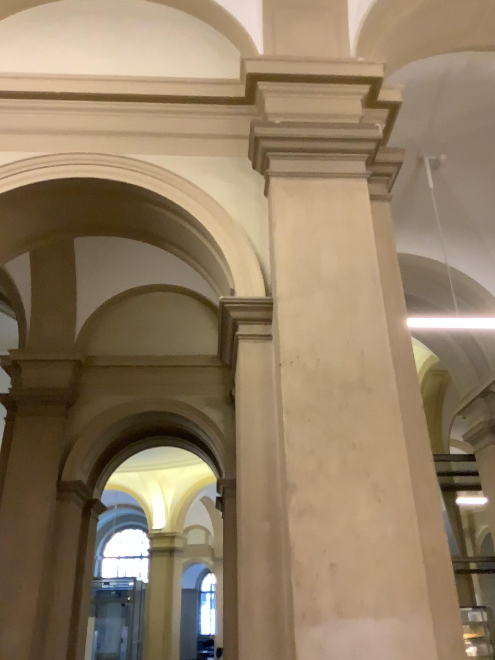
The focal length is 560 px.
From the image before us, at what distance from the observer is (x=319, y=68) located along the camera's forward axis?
3.37m

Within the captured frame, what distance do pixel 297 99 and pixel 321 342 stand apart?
1.62 metres

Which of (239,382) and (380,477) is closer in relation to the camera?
(380,477)

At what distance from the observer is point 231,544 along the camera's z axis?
251 centimetres

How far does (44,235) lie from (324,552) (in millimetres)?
2589

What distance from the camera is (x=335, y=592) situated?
2167mm

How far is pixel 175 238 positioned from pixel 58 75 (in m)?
1.25

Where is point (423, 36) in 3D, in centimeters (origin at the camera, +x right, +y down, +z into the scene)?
(132, -221, 418)

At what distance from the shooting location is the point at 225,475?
2.61 m

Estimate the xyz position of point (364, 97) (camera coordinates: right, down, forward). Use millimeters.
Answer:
(730, -1453, 3478)

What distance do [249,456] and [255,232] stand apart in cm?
127

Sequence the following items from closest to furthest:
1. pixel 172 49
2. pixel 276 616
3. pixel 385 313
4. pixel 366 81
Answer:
pixel 276 616, pixel 385 313, pixel 366 81, pixel 172 49

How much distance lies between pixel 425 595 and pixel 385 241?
185 cm

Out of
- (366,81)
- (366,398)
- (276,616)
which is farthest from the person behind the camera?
(366,81)

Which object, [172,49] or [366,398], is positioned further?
[172,49]

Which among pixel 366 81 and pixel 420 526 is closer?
pixel 420 526

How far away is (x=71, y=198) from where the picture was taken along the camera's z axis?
11.2 feet

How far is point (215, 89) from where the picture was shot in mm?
3525

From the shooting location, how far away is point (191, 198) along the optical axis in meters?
3.26

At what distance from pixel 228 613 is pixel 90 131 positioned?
2795mm

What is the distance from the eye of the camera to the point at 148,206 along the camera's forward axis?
3385mm

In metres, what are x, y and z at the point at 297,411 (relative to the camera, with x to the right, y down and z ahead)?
(0.22, 0.36, 2.49)

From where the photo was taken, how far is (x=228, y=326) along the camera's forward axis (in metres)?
3.19
